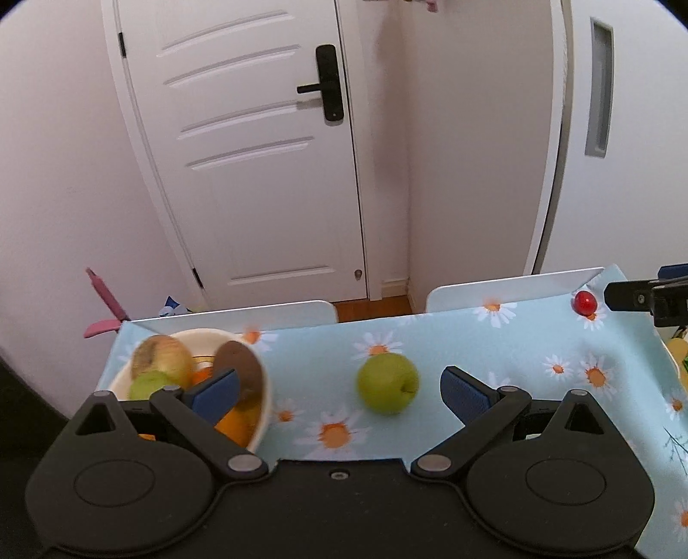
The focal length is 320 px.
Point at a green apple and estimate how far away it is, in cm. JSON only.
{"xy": [387, 383], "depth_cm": 25.3}
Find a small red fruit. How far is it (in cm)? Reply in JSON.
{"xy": [585, 302], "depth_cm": 31.7}
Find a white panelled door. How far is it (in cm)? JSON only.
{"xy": [258, 172], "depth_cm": 107.6}
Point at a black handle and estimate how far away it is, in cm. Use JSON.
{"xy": [327, 84], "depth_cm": 86.7}
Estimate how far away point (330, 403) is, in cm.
29.2
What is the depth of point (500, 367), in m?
0.30
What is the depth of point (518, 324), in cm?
33.3
